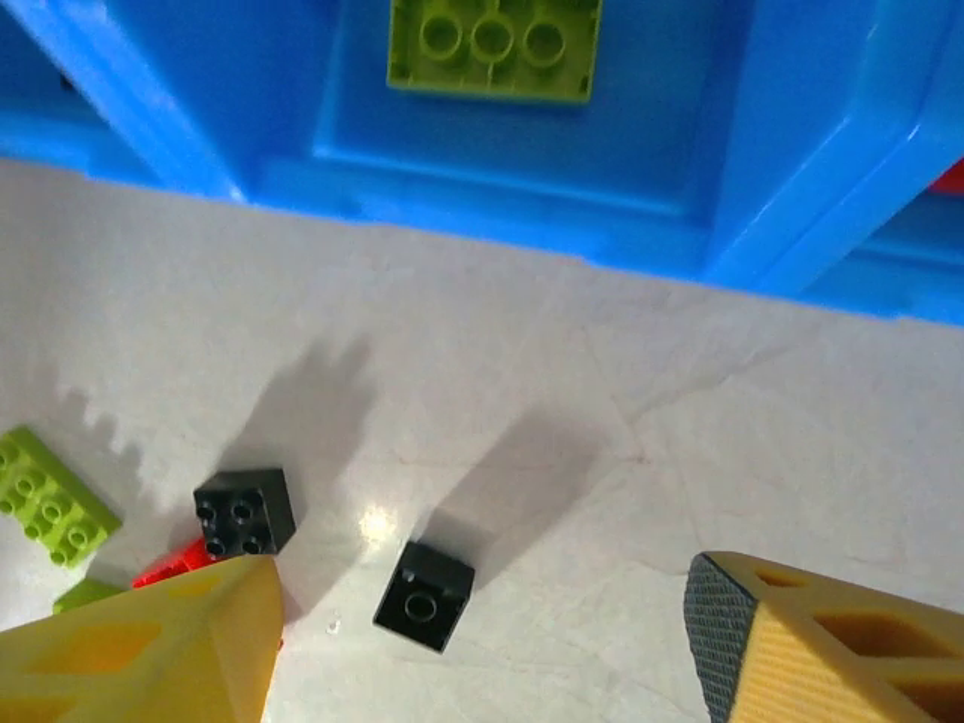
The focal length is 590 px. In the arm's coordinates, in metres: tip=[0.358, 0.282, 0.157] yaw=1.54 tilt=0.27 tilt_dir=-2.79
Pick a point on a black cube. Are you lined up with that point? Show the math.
Black cube: pixel (430, 588)
Going straight down, the gripper lands at: (519, 378)
Error right in the picture ~ -0.034 m
Error up in the picture ~ -0.082 m
Picture right, in the arm's axes = (cos(yaw), sin(yaw)) = (cos(1.54), sin(1.54)) = (0.031, 1.000)
Picture up, in the arm's axes = (-sin(yaw), cos(yaw)) = (-1.000, 0.031)
Move = error right * picture right + error up * picture up = -0.034 * (0.031, 1.000) + (-0.082) * (-1.000, 0.031) = (0.081, -0.037) m
Target = tip + move = (0.358, 0.282) + (0.081, -0.037) = (0.439, 0.245) m
Distance to move = sqrt(0.081**2 + (-0.037)**2) = 0.089 m
Lined up (within 0.02 m)? 0.089 >= 0.02, so no
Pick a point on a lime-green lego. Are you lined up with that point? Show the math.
Lime-green lego: pixel (490, 48)
Going straight down, the gripper lands at: (519, 378)
Error right in the picture ~ -0.008 m
Error up in the picture ~ 0.111 m
Picture right, in the arm's axes = (cos(yaw), sin(yaw)) = (cos(1.54), sin(1.54)) = (0.031, 1.000)
Picture up, in the arm's axes = (-sin(yaw), cos(yaw)) = (-1.000, 0.031)
Move = error right * picture right + error up * picture up = -0.008 * (0.031, 1.000) + 0.111 * (-1.000, 0.031) = (-0.111, -0.005) m
Target = tip + move = (0.358, 0.282) + (-0.111, -0.005) = (0.247, 0.277) m
Distance to move = sqrt((-0.111)**2 + (-0.005)**2) = 0.111 m
Lined up (within 0.02 m)? 0.111 >= 0.02, so no
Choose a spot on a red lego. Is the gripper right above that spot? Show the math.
Red lego: pixel (172, 561)
Going straight down, the gripper lands at: (519, 378)
Error right in the picture ~ -0.149 m
Error up in the picture ~ -0.081 m
Picture right, in the arm's axes = (cos(yaw), sin(yaw)) = (cos(1.54), sin(1.54)) = (0.031, 1.000)
Picture up, in the arm's axes = (-sin(yaw), cos(yaw)) = (-1.000, 0.031)
Move = error right * picture right + error up * picture up = -0.149 * (0.031, 1.000) + (-0.081) * (-1.000, 0.031) = (0.076, -0.152) m
Target = tip + move = (0.358, 0.282) + (0.076, -0.152) = (0.434, 0.130) m
Distance to move = sqrt(0.076**2 + (-0.152)**2) = 0.170 m
Lined up (within 0.02 m)? 0.170 >= 0.02, so no
